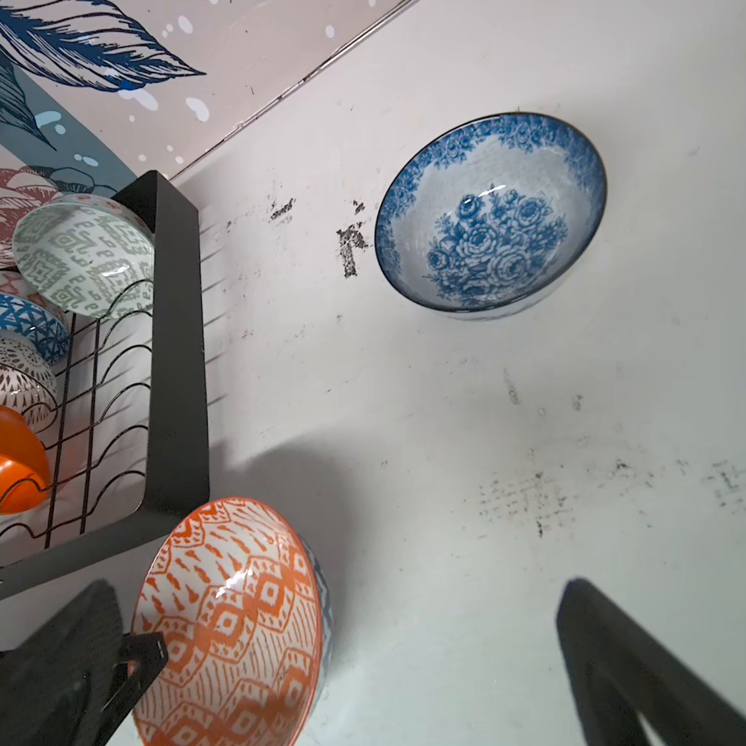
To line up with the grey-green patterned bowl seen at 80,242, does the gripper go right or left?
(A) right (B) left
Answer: B
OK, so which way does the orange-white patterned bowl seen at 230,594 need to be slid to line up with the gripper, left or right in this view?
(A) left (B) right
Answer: B
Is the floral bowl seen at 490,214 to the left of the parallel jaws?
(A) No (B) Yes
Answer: A
